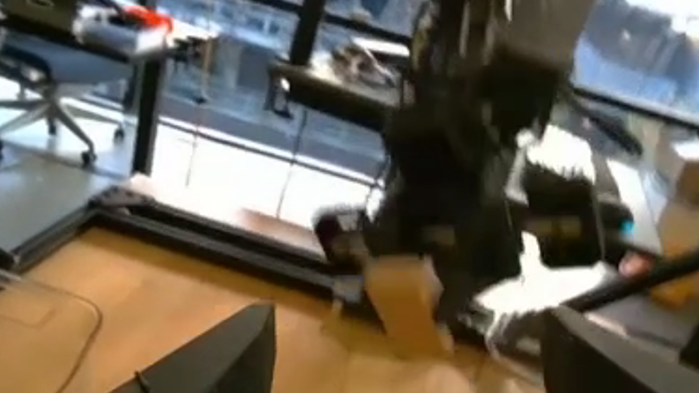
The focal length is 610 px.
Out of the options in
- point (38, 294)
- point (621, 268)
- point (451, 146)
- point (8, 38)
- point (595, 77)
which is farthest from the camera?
point (595, 77)

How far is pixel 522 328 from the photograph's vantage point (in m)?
0.709

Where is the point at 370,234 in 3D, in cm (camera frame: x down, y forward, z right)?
(2.6, 41.1, 1.5)

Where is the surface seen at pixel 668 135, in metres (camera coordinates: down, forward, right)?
(-0.343, 3.418, 1.809)

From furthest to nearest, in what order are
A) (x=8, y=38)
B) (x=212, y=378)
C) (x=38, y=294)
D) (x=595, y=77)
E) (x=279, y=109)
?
(x=595, y=77) → (x=8, y=38) → (x=279, y=109) → (x=38, y=294) → (x=212, y=378)

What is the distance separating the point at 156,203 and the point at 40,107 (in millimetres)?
2675

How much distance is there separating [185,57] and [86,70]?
3.060ft

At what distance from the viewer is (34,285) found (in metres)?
0.598

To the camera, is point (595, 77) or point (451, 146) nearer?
point (451, 146)

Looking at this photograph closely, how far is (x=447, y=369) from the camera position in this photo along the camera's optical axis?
2.149 feet

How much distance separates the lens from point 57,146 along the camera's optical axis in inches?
125.22

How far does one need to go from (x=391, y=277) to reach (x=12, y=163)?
3.005 meters

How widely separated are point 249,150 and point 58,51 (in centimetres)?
109.5

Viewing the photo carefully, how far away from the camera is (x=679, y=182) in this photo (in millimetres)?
3163

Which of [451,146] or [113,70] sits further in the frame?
[113,70]

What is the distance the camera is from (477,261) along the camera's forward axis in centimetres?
38.2

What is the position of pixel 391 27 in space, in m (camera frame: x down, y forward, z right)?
(-0.907, 3.302, 0.226)

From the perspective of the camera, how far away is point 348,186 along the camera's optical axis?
3.442 meters

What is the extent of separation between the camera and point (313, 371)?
0.595 meters

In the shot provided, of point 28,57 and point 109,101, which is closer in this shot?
point 28,57

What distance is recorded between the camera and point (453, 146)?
0.387m

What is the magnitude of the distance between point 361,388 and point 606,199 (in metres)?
0.712

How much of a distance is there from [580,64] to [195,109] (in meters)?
2.201
